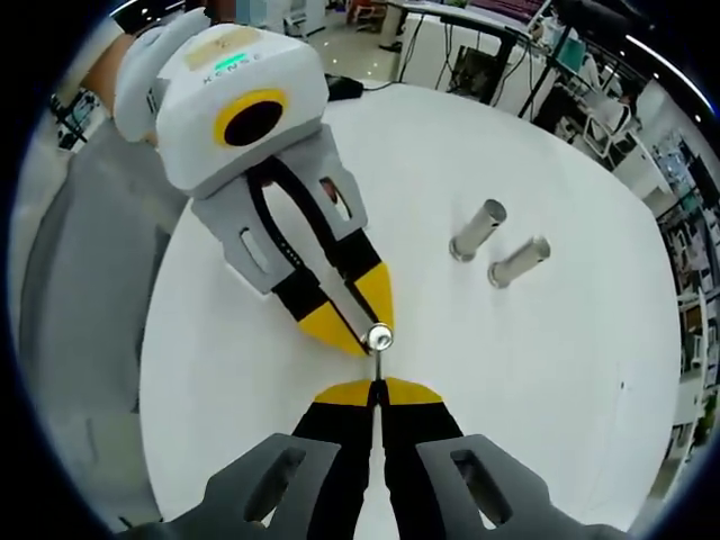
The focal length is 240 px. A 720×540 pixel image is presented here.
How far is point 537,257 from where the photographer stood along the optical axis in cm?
14.0

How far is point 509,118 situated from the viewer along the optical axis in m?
0.316

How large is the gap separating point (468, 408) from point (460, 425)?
0.050 feet

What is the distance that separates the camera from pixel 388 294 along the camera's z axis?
0.134 metres

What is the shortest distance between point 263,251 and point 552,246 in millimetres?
287

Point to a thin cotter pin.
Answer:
(379, 362)

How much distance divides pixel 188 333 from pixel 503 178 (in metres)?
0.378

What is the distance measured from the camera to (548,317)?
0.187m

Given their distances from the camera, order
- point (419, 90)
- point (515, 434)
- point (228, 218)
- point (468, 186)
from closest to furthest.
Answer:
point (228, 218)
point (515, 434)
point (468, 186)
point (419, 90)

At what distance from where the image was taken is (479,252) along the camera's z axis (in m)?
0.205

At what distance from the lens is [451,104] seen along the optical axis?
1.000ft

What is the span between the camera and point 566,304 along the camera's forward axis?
19.4 centimetres

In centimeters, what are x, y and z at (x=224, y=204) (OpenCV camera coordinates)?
(-7.3, -3.4, 9.7)

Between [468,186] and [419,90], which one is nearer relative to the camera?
[468,186]

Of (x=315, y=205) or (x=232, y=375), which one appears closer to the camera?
(x=315, y=205)

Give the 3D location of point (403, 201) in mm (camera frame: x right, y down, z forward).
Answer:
(29, -68, 218)

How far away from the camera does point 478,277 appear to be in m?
0.197

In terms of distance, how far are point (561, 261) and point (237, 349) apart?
33.9 centimetres
